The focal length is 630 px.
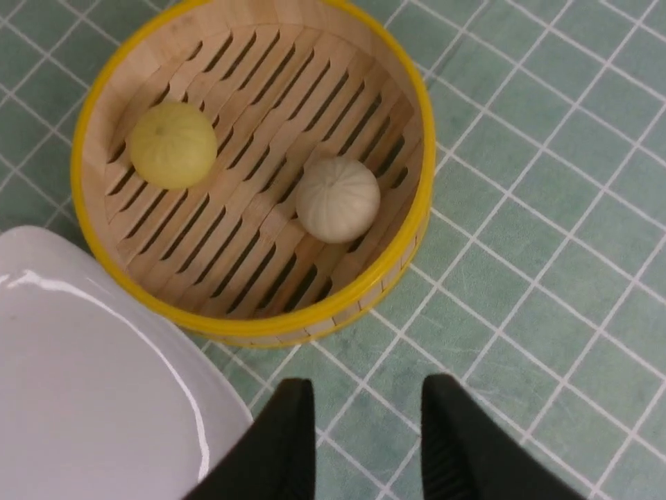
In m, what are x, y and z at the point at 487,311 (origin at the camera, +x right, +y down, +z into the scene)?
(0.100, 0.040, 0.406)

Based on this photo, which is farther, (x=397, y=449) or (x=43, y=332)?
(x=43, y=332)

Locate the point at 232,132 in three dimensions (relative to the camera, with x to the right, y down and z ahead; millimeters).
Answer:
(-69, -80, 433)

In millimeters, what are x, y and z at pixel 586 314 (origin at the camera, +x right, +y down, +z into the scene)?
(161, 41, 399)

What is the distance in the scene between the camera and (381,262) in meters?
0.353

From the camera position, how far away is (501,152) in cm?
43.5

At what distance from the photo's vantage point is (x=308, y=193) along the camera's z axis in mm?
377

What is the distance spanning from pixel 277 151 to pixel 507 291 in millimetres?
177

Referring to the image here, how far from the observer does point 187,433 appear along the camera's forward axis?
1.297 ft

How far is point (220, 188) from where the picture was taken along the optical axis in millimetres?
418

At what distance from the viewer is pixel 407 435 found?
0.389 m

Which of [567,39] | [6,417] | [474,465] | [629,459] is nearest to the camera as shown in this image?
[474,465]

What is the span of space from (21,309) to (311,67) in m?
0.257

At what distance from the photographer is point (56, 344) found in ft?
1.380

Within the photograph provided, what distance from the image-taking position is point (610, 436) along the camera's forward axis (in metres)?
0.377

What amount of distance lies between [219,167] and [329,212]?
9.6 centimetres

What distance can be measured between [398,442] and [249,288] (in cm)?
13.4

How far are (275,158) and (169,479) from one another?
21.4cm

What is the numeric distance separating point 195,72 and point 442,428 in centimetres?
39.5

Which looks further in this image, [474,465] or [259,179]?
[259,179]

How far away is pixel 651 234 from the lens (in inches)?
16.10

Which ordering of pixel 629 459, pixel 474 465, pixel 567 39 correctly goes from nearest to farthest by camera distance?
pixel 474 465, pixel 629 459, pixel 567 39

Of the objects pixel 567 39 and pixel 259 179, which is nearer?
pixel 259 179
